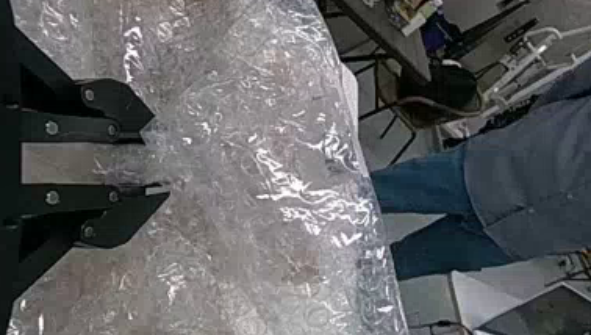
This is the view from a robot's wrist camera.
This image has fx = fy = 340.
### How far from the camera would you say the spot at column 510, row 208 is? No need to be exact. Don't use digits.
Eighty-three centimetres

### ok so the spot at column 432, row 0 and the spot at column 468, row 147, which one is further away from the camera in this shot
The spot at column 432, row 0

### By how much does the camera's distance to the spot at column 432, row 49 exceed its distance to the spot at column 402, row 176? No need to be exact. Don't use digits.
Three hundred six centimetres

